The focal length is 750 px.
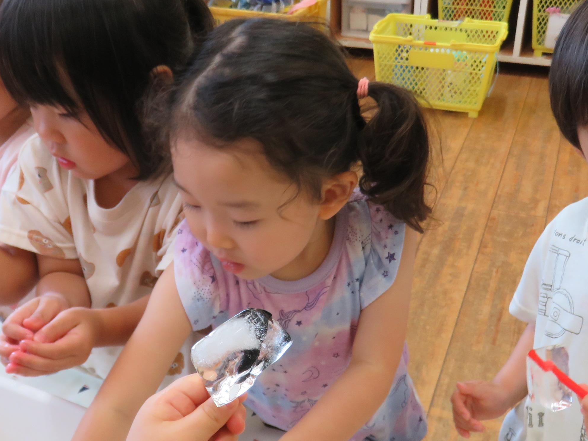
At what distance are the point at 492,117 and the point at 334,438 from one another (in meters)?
2.37

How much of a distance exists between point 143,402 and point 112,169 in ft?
0.93

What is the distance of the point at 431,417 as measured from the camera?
4.77 ft

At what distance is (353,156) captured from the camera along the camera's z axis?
71cm

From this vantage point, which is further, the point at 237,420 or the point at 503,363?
the point at 503,363

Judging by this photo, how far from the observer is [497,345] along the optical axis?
1.66 meters

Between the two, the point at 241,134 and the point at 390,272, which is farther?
the point at 390,272

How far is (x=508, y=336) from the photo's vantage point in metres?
1.69

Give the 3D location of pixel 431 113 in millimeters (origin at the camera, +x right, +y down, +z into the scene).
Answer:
(144, -112, 795)

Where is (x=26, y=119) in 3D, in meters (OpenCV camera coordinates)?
(-0.39, -0.15, 1.10)

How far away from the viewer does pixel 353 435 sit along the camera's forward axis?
29.9 inches

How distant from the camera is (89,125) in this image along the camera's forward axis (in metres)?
0.79

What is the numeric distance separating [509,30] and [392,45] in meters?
0.78

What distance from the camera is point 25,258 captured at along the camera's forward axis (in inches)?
39.5

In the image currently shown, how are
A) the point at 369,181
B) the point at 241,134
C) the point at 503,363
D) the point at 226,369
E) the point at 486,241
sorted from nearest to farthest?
the point at 226,369 → the point at 241,134 → the point at 369,181 → the point at 503,363 → the point at 486,241

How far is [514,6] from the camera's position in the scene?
11.4ft

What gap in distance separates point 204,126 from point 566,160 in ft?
6.99

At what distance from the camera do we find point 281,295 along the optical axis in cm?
78

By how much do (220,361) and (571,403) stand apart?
0.41 meters

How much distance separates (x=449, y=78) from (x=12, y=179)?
7.32ft

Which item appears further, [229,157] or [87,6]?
[87,6]

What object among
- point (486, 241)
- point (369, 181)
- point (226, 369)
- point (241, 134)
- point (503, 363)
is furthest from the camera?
point (486, 241)

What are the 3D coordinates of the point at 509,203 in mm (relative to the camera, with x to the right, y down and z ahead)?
(645, -51, 2266)
